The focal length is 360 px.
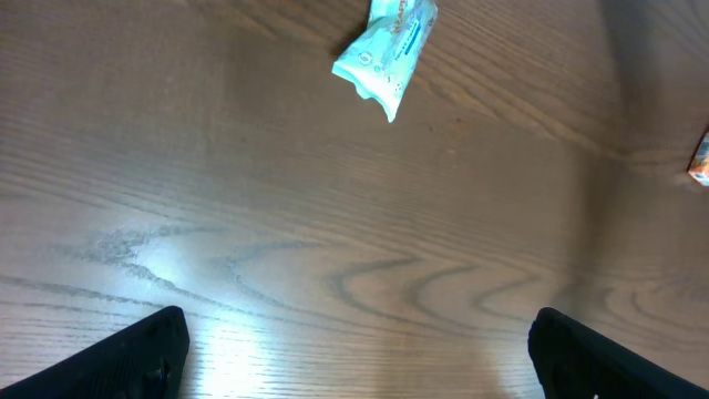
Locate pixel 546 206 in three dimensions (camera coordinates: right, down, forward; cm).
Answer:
(25.2, 0.8, 47.6)

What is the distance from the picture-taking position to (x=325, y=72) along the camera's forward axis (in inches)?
13.87

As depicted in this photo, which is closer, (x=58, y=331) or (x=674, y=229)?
(x=58, y=331)

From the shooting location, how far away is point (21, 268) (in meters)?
0.288

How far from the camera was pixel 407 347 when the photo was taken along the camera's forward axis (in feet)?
1.407

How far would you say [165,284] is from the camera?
327 mm

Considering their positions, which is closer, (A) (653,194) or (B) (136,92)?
(B) (136,92)

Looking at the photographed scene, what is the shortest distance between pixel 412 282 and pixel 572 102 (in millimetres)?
316

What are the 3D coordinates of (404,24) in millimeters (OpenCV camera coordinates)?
(46, -168, 342)

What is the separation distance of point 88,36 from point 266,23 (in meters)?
0.142

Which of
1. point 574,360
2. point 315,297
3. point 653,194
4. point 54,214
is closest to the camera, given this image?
point 574,360

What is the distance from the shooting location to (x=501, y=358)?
18.99 inches

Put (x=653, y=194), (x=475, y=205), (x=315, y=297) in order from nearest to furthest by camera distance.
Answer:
(x=315, y=297) → (x=475, y=205) → (x=653, y=194)

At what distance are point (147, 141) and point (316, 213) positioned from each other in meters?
0.164

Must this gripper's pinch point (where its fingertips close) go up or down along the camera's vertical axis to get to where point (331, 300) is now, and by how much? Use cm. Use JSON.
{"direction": "down", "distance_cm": 7.4}

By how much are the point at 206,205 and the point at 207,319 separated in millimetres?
111

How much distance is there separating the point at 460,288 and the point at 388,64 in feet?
0.909

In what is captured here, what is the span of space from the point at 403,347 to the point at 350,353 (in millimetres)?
67

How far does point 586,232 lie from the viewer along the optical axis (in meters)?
0.510

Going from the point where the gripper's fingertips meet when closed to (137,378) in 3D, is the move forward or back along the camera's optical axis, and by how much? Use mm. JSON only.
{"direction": "back", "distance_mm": 18}

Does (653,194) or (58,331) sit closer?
(58,331)

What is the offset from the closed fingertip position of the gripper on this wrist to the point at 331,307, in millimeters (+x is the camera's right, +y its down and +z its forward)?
(-26, 82, 293)

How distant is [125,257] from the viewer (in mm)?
313

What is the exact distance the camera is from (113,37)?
28.9cm

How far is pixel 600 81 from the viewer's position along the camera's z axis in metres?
0.482

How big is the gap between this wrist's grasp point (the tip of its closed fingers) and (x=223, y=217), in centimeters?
27.3

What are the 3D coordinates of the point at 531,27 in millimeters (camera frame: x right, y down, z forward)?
(210, -209, 431)
